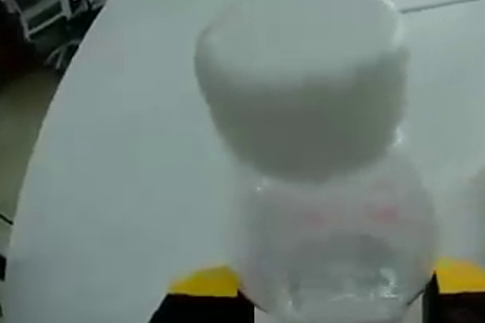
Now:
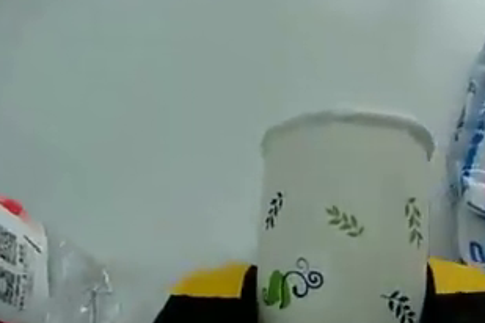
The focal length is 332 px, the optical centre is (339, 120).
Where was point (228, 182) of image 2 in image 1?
[411, 153]
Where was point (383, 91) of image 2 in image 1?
out of view
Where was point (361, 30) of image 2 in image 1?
out of view
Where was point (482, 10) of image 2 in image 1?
out of view
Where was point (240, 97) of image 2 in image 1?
[410, 100]
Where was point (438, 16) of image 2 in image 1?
out of view
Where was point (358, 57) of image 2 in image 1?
out of view
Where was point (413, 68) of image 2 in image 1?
out of view
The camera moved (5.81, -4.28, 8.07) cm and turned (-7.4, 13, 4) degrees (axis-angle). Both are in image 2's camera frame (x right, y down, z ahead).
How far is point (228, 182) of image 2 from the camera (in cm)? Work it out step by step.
In image 1: (411, 153)
Lens distortion: too large to triangulate
Estimated depth ≈ 17.1 cm
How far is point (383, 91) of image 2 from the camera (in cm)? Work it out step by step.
In image 1: out of view, so can't triangulate
Estimated depth ≈ 21.7 cm
